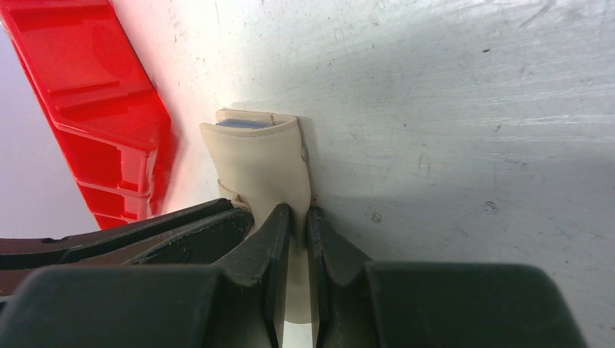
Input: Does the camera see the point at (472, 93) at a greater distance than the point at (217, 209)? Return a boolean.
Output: false
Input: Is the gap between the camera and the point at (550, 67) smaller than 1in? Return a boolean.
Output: false
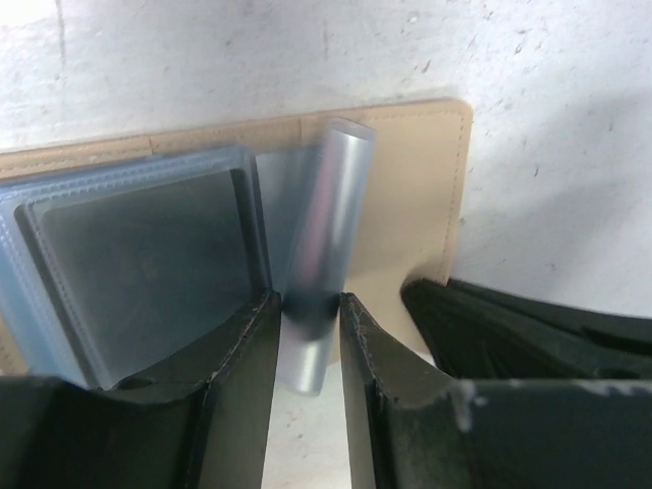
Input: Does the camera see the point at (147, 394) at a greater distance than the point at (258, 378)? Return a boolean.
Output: false
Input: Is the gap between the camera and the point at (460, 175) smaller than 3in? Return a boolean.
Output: false
